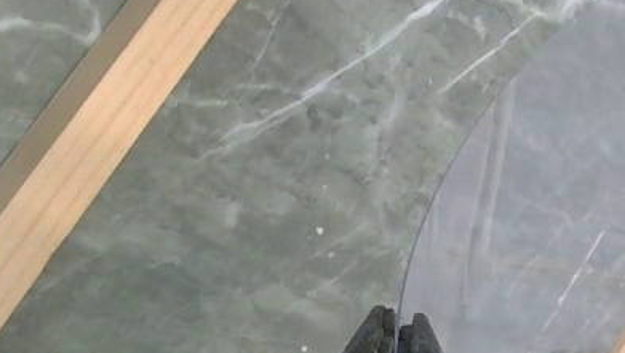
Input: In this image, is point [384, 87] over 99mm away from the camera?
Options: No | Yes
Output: Yes
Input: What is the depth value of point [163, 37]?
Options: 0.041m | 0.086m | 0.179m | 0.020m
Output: 0.179m
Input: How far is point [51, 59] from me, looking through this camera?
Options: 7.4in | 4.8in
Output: 7.4in
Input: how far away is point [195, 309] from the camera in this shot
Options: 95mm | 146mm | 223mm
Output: 223mm
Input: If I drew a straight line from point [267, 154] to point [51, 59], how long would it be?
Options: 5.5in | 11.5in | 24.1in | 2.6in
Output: 2.6in
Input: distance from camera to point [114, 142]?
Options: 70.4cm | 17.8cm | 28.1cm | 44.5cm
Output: 17.8cm
